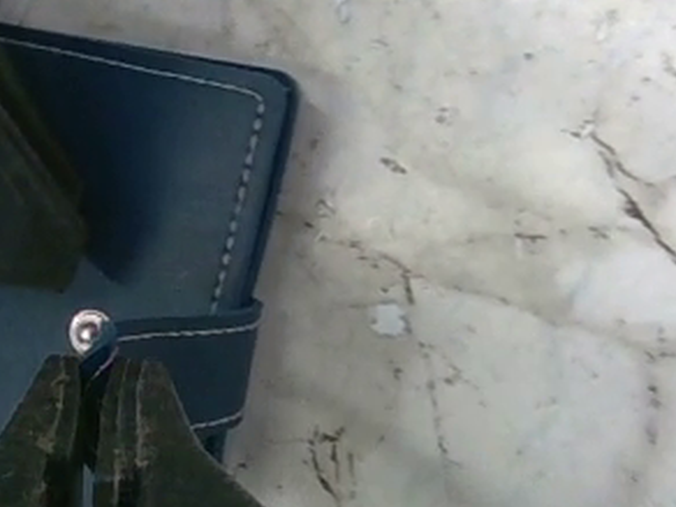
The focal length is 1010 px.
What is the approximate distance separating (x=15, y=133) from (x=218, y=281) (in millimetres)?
43

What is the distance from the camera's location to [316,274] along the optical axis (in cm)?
18.5

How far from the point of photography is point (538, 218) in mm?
173

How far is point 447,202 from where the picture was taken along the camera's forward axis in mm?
177

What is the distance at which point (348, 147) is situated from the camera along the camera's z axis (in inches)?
7.13

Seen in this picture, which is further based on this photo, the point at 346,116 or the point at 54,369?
the point at 346,116

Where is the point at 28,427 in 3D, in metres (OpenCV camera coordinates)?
(-0.034, 0.019, 0.107)

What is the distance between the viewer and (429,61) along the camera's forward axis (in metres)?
0.176

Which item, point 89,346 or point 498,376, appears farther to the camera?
point 498,376

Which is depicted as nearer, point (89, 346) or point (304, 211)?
point (89, 346)

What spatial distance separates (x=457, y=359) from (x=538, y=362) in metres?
0.013

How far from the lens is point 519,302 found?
0.575ft

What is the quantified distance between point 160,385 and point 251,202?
5.1cm

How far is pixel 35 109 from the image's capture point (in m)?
0.165

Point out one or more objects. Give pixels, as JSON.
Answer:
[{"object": "small metal stud", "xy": [89, 322]}]

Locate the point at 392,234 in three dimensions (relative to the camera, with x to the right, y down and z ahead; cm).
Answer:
(0.9, -0.3, 18.0)

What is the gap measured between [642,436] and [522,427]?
1.8 centimetres

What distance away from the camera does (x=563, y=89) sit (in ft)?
0.558
